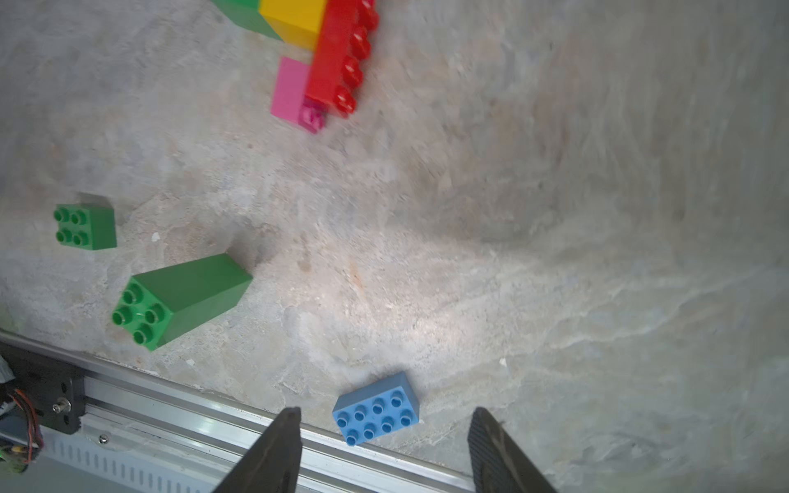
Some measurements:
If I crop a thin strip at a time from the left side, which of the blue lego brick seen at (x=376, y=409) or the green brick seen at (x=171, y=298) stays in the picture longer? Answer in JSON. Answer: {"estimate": "the blue lego brick"}
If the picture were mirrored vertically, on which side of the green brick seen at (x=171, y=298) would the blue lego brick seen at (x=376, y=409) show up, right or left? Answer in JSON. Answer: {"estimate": "right"}
